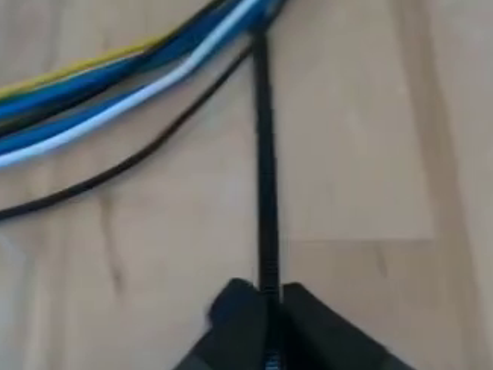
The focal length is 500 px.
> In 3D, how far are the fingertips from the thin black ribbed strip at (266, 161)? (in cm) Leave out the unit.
4
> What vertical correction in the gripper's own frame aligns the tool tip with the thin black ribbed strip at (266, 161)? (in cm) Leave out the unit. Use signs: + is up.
3
